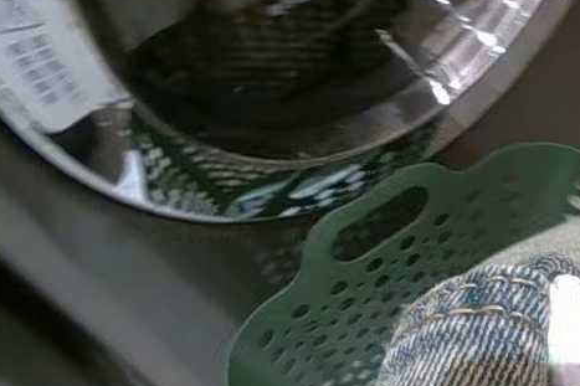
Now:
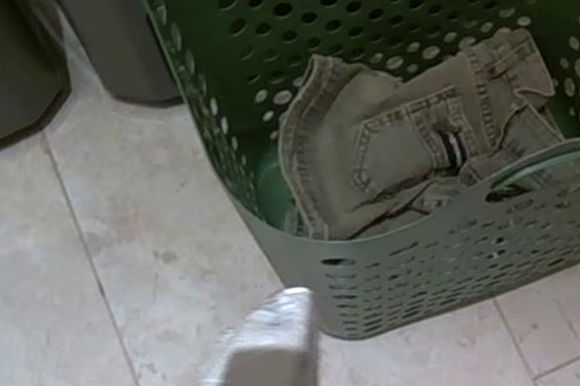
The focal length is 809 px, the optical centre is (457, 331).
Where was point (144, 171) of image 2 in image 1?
out of view
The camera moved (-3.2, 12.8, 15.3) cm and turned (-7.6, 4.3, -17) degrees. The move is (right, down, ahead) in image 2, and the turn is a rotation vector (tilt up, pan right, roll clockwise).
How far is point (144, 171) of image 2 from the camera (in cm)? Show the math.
Same point in image 1: out of view, so can't triangulate
Depth by eye ≈ 79.5 cm
